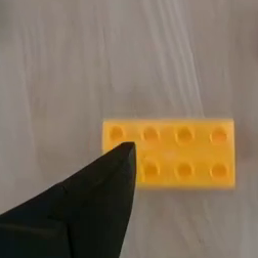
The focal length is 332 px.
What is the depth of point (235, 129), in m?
0.176
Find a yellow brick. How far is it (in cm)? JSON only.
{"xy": [170, 155], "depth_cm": 15.3}
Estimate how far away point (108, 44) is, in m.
0.183
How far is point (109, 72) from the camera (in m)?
0.181
